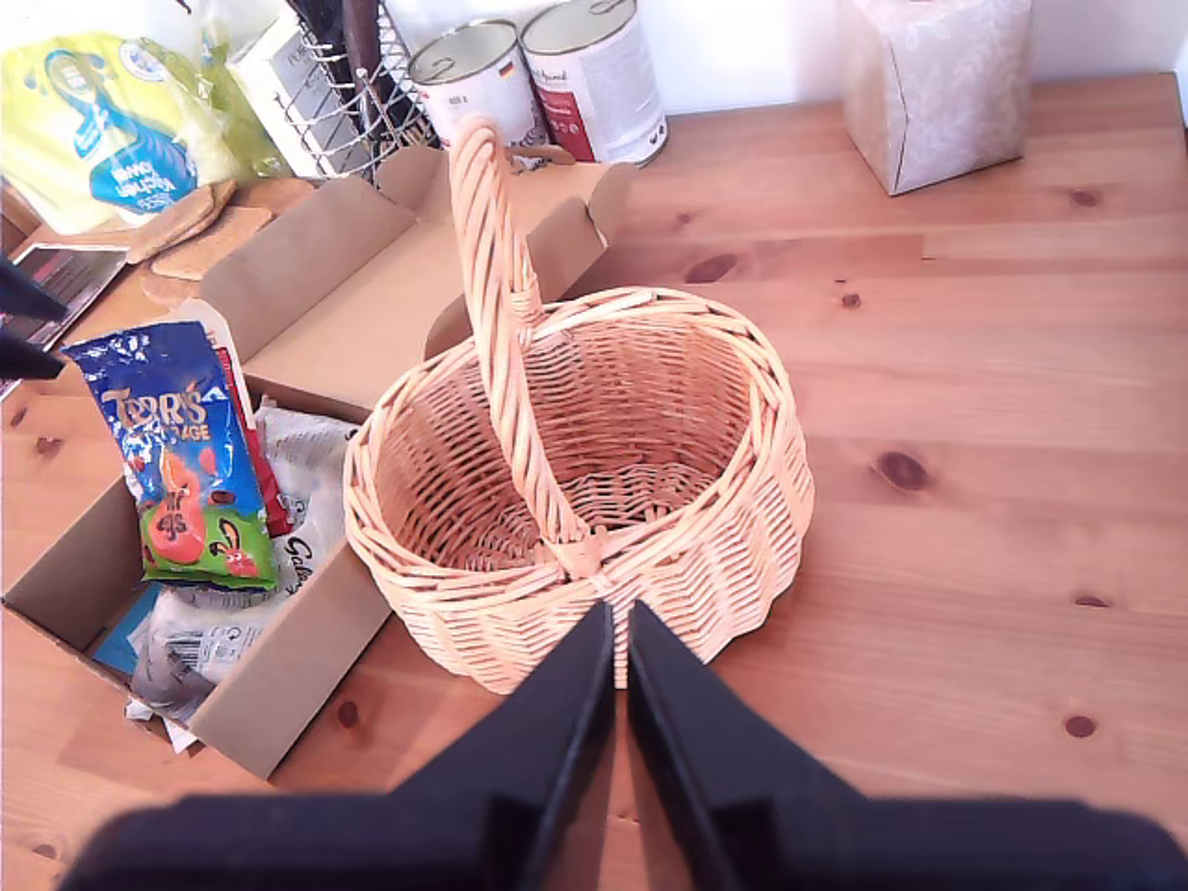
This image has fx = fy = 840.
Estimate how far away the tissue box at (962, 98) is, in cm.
59.9
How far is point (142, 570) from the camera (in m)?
0.55
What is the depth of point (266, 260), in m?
0.61
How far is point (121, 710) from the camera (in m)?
0.51
